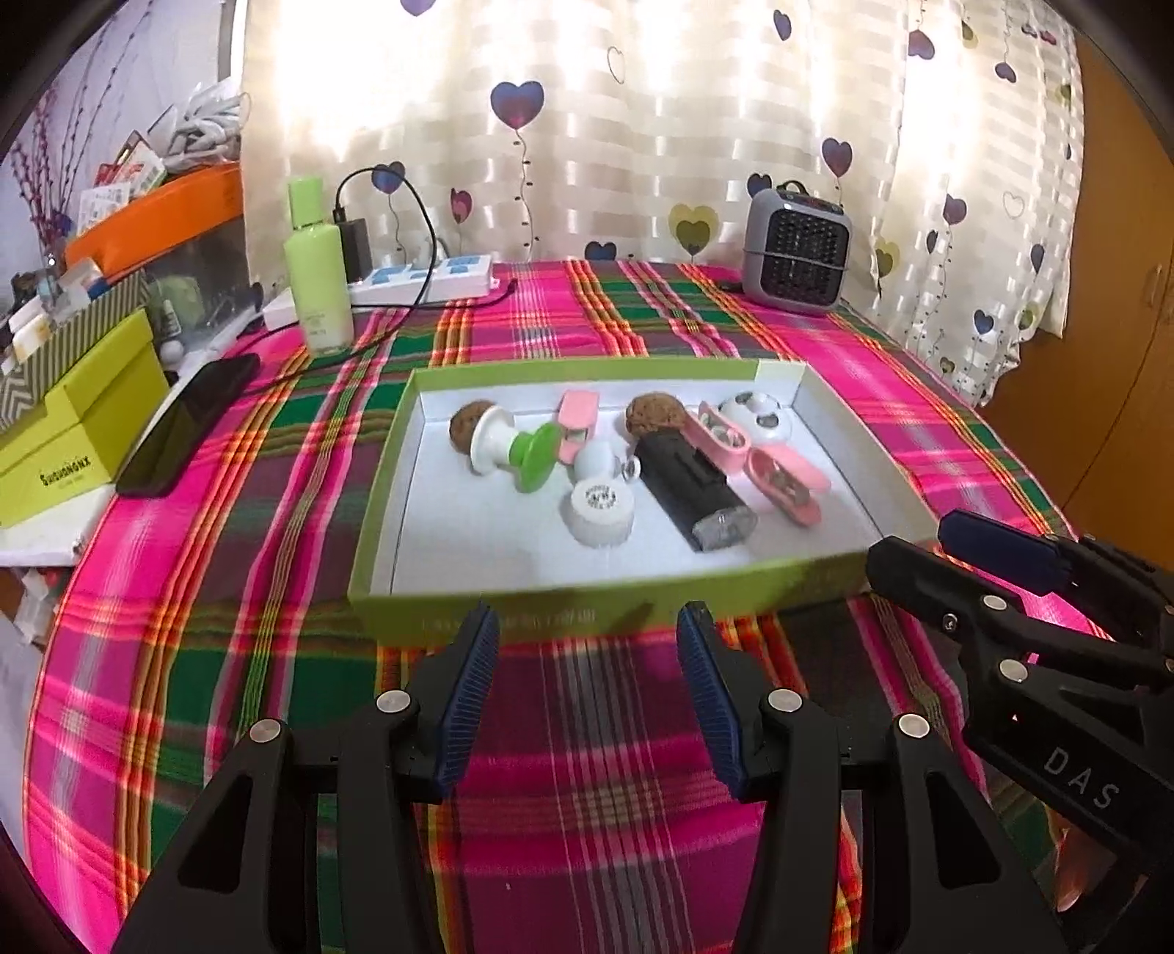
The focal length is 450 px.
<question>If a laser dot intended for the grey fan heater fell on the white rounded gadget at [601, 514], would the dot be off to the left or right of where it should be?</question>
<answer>Left.</answer>
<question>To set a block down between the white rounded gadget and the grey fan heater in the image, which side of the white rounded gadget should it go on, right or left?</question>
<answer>Right.</answer>
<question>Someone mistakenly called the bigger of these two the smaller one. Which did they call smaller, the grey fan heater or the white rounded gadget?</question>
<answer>The grey fan heater.</answer>
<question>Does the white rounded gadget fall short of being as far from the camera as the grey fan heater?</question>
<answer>Yes.</answer>
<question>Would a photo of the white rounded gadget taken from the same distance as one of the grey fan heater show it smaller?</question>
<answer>Yes.</answer>
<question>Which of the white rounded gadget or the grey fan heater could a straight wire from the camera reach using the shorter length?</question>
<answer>The white rounded gadget.</answer>
